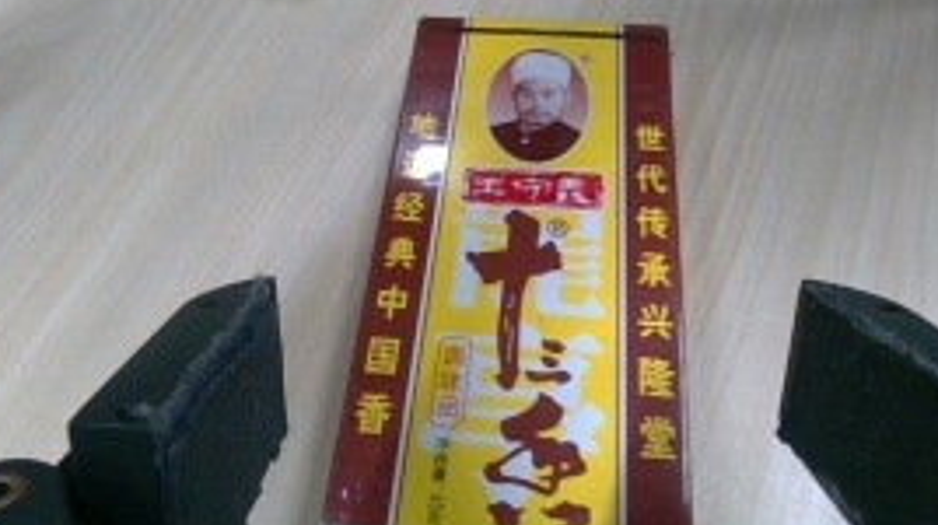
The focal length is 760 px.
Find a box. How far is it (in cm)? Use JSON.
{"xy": [512, 467], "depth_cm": 12.3}
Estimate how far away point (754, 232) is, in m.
0.17
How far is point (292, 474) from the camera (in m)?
0.15
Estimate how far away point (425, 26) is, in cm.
17.7
